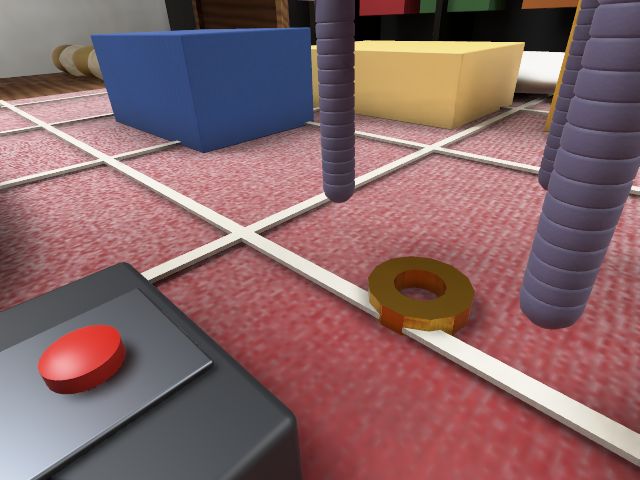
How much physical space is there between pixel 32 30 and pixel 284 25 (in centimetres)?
179.7

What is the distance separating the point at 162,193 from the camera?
0.32 m

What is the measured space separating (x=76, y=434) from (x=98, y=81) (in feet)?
6.37

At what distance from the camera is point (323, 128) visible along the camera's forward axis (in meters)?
0.18

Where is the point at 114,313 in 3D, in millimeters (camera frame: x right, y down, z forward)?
(-75, 27, 137)

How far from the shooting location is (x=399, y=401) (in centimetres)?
14.5

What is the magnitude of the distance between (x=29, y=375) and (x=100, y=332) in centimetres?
2.3

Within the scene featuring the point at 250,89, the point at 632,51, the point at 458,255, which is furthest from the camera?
the point at 250,89

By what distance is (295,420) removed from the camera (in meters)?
0.10

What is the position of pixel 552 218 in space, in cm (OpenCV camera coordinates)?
(6.0, -0.6, 9.7)

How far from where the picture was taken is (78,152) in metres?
0.45

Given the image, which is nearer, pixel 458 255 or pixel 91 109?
pixel 458 255

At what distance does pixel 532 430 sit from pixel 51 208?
359mm

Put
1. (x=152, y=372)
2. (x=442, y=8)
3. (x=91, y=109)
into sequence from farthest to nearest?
(x=442, y=8) > (x=91, y=109) > (x=152, y=372)

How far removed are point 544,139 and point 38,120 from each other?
724 millimetres

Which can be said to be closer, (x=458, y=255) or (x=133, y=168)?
(x=458, y=255)

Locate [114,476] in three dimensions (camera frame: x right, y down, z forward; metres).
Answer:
(-0.049, 0.057, 0.090)

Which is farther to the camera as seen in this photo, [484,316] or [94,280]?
[484,316]

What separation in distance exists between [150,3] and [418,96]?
3.24m

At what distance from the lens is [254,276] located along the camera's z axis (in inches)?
8.63

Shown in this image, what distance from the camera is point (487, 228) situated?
0.852 ft

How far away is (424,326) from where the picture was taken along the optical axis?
6.65 inches

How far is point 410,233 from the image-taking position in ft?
0.84
